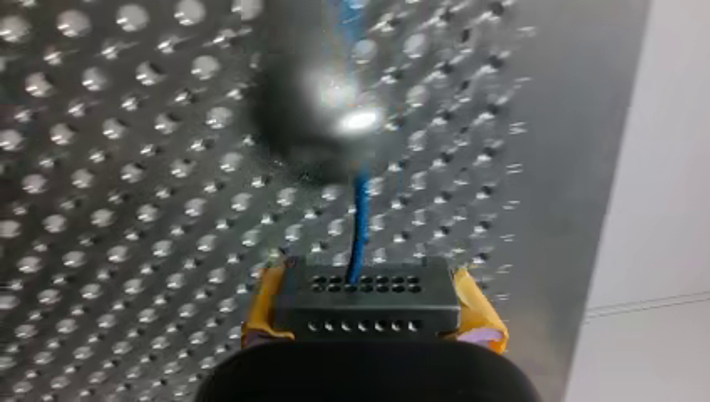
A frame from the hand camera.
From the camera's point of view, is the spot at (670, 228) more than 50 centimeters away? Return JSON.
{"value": true}
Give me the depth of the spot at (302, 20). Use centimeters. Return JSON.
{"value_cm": 18.4}
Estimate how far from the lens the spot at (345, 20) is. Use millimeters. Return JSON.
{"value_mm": 185}
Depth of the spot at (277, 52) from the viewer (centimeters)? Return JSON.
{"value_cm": 18.9}
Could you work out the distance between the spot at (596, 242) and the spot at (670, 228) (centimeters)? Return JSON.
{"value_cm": 99.3}
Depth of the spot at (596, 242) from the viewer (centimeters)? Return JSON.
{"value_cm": 25.9}
